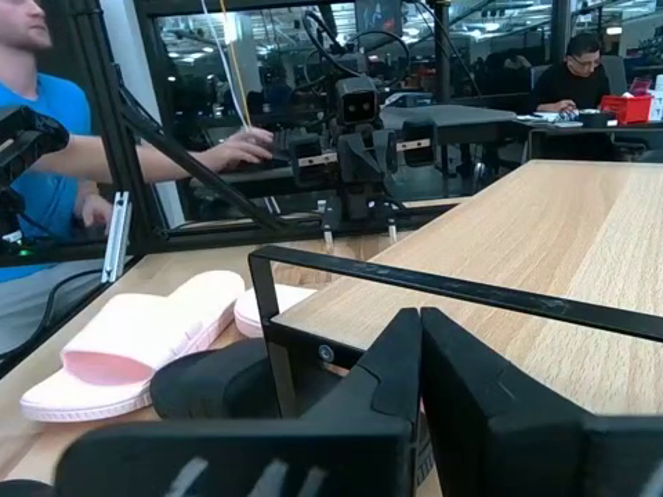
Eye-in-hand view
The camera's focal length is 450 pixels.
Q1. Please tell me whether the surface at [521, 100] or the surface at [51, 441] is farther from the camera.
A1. In terms of distance to the camera, between the surface at [521, 100] and the surface at [51, 441] the larger belongs to the surface at [521, 100].

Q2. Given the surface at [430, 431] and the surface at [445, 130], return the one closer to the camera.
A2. In the depth comparison of the surface at [430, 431] and the surface at [445, 130], the closer one is the surface at [430, 431].

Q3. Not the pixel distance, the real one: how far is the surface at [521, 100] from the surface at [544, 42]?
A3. The vector from the surface at [521, 100] to the surface at [544, 42] has a length of 19.5 inches.

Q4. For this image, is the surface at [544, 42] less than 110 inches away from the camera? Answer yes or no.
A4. no

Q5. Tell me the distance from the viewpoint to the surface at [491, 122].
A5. Relative to the camera, the surface at [491, 122] sits at a depth of 40.9 inches.

